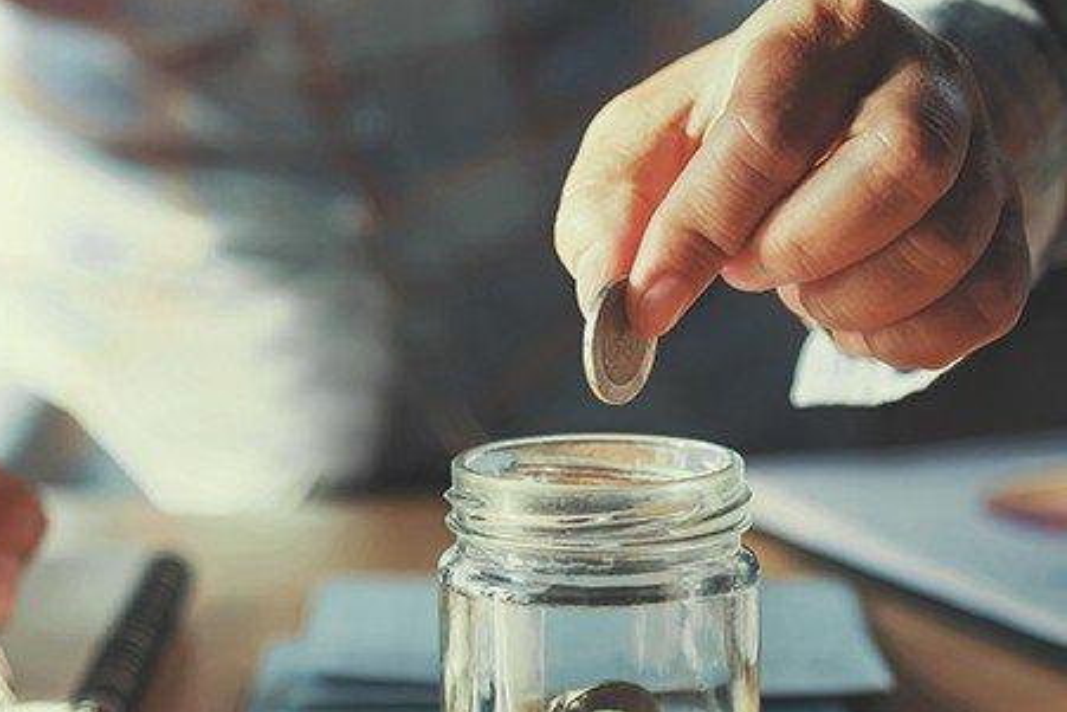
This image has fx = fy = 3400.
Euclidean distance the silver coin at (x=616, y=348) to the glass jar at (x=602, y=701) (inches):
2.9
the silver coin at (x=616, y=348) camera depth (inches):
27.1
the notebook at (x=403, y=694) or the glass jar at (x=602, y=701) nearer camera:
glass jar
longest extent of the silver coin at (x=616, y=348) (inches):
0.9
